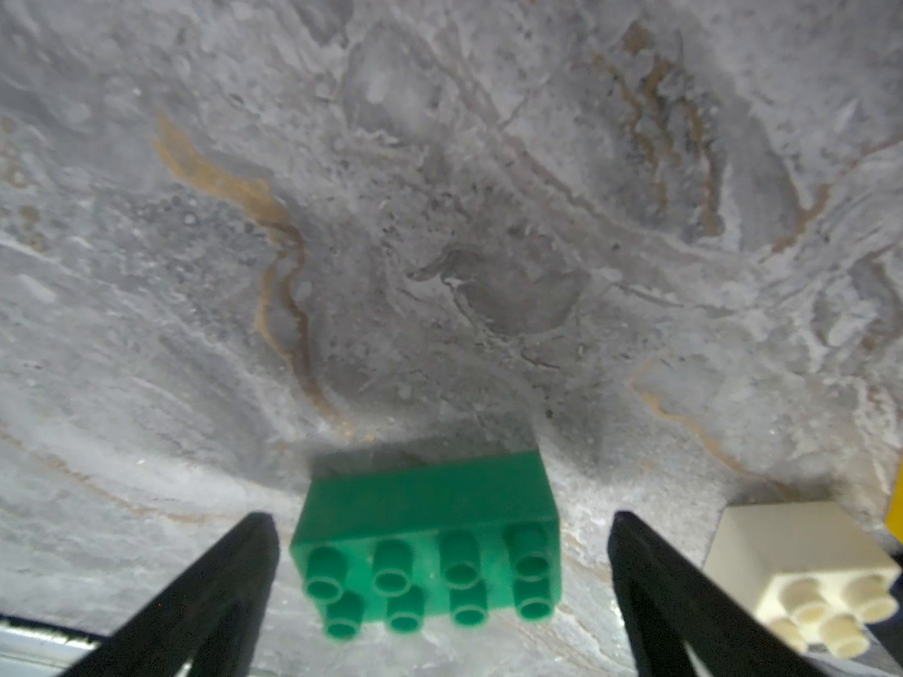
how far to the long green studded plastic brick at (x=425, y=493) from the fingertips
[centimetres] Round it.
1 centimeter
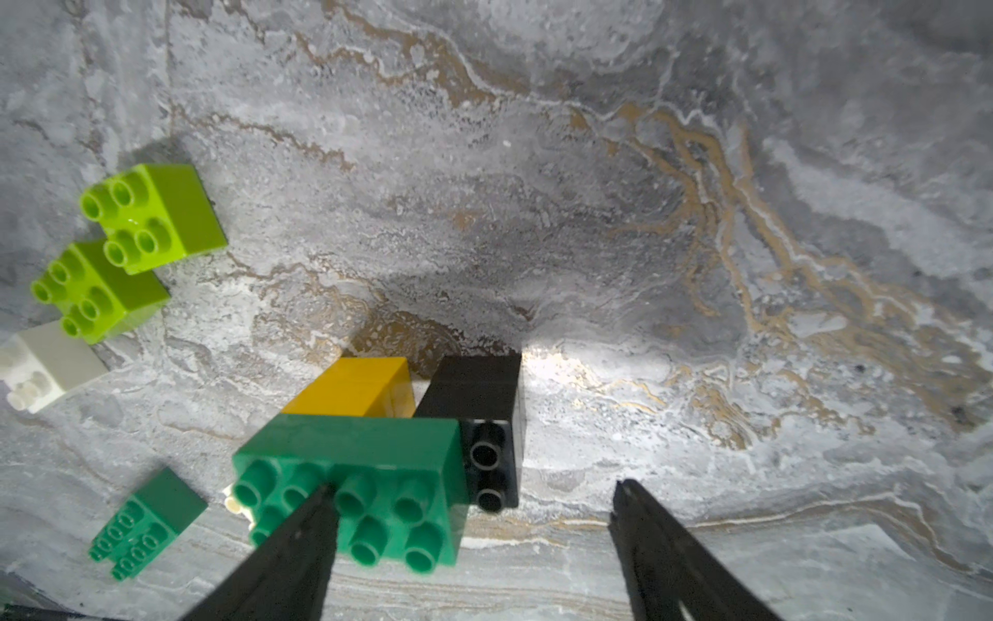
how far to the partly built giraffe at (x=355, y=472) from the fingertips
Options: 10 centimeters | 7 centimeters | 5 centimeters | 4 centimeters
4 centimeters
